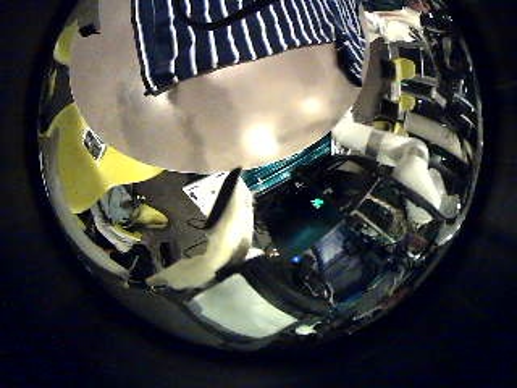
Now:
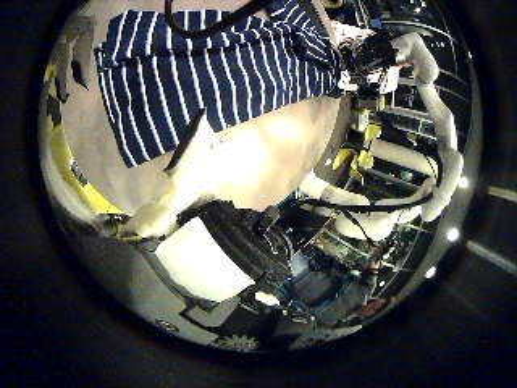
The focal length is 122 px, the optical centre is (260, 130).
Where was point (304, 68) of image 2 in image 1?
out of view
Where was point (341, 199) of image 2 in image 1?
[395, 144]
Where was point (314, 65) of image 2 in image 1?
out of view
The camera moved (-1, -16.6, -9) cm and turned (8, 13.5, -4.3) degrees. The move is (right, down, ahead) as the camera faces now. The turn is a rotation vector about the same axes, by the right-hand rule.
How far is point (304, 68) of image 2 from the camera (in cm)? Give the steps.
Same point in image 1: out of view, so can't triangulate
Depth by eye ~ 27.0 cm
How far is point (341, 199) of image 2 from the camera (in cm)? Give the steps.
Same point in image 1: (395, 144)
Lens distortion: too large to triangulate
Depth by eye ~ 36.9 cm
